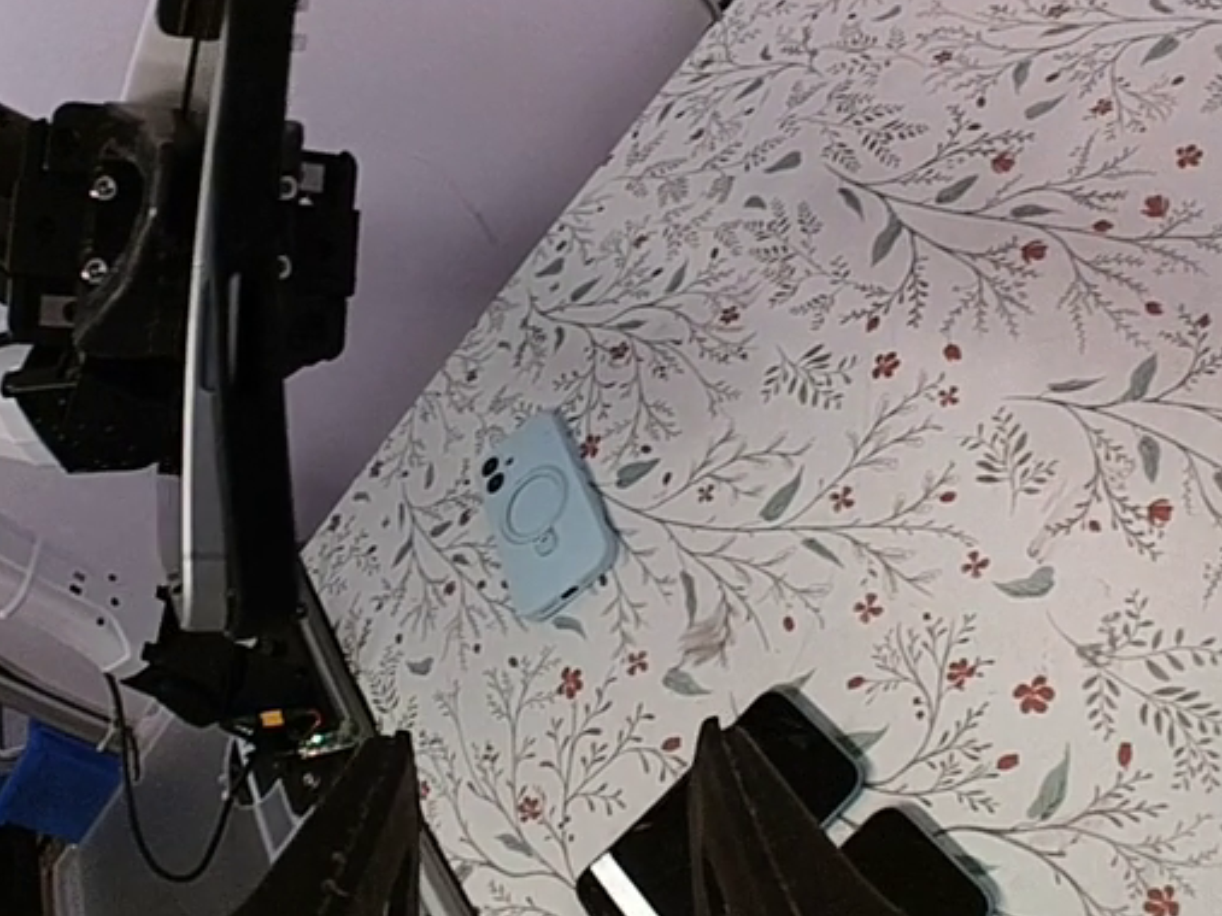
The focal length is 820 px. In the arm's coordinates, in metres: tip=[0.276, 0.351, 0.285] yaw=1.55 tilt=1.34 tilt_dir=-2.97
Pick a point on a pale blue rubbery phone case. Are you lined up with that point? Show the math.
Pale blue rubbery phone case: at (555, 543)
Spot straight below the gripper: (1012, 878)
Offset right in the image ≈ -0.206 m
Offset up in the image ≈ 0.255 m
Image right, in the arm's axes = (cos(yaw), sin(yaw)) = (cos(1.55), sin(1.55)) = (0.021, 1.000)
Image up, in the arm's axes = (-sin(yaw), cos(yaw)) = (-1.000, 0.021)
Move = offset right · image right + offset up · image up = -0.206 · (0.021, 1.000) + 0.255 · (-1.000, 0.021) = (-0.259, -0.201) m
Goal = tip + move = (0.276, 0.351) + (-0.259, -0.201) = (0.017, 0.150) m
Length of the move = √((-0.259)² + (-0.201)²) = 0.328 m
Lined up (within 0.02 m)? 0.328 ≥ 0.02, so no
